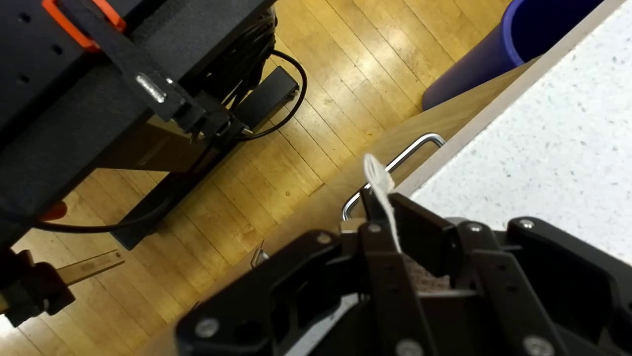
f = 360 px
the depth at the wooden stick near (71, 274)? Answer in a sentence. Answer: The distance between the camera and the wooden stick near (71, 274) comes out to 13.1 inches.
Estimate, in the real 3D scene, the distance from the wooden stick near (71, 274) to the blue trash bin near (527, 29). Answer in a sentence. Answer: Measured in 3D, the distance from the wooden stick near (71, 274) to the blue trash bin near (527, 29) is 31.2 inches.
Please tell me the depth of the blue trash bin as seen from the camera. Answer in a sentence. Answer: The estimated depth of the blue trash bin from the camera is 26.6 inches.
